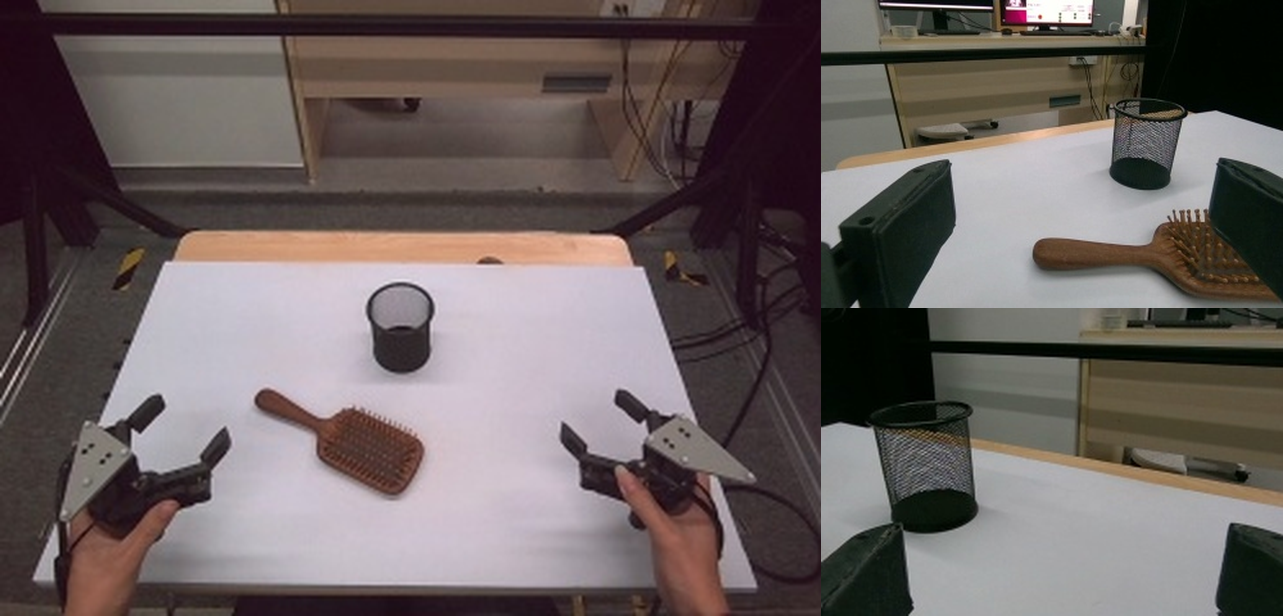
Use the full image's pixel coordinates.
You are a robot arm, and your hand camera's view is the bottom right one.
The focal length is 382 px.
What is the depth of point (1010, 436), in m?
1.714
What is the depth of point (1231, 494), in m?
0.454
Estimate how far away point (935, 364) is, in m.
1.743
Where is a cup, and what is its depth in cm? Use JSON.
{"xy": [923, 466], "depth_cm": 31.1}
